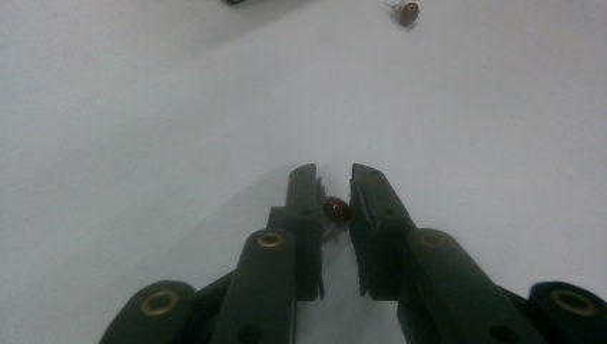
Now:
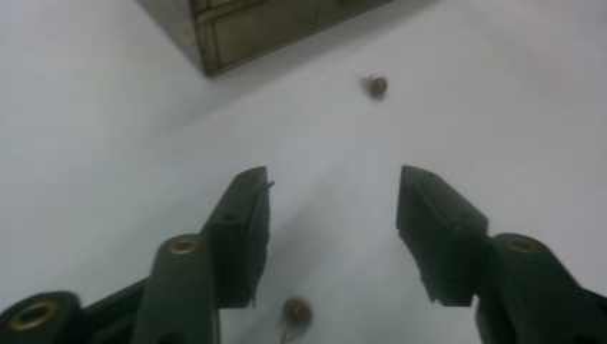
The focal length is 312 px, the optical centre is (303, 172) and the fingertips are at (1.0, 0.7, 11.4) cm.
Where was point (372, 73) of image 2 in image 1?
[402, 1]
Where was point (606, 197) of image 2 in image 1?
out of view
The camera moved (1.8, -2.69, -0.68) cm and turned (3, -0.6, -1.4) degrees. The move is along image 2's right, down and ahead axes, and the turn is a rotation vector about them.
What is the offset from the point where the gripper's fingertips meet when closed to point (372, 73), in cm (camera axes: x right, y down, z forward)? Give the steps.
Match in image 1: (402, 1)
Lens distortion: small
Without the rotation = (402, 1) rotated by (-3, 0.6, 1.4) degrees = (407, 24)
Shift in y = 24 − 73 = -49 px
Pixels from centre = 24 − 172 = -148 px
Depth = (focal length × move down − pixels from centre × move ahead) / shift = (312 × (-2.69) − (-148) × (-0.68)) / (-49) = (-839.28 − 100.64) / (-49) = -939.92 / (-49) = 19.2 cm
Right of the camera = (x − centre x) × depth / focal length = (372 − 303) × 19.2 / 312 = 4.2 cm
Down from the camera = (y − centre y) × depth / focal length = (73 − 172) × 19.2 / 312 = -6.1 cm
From the fingertips = (right, down, depth) − fingertips = (4.2, -6.1, 19.2) − (1.0, 0.7, 11.4) = (3.2, -6.8, 7.8) cm
Between the fingers? no
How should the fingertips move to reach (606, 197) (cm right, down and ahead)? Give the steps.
Match in image 1: out of view, so can't triangulate
Estimated depth ≈ 16.6 cm
Right of the camera ≈ 16.3 cm
Down from the camera ≈ 1.3 cm
From the fingertips = (right, down, depth) − fingertips = (16.3, 1.3, 16.6) − (1.0, 0.7, 11.4) = (15.3, 0.6, 5.2) cm
Between the fingers? no
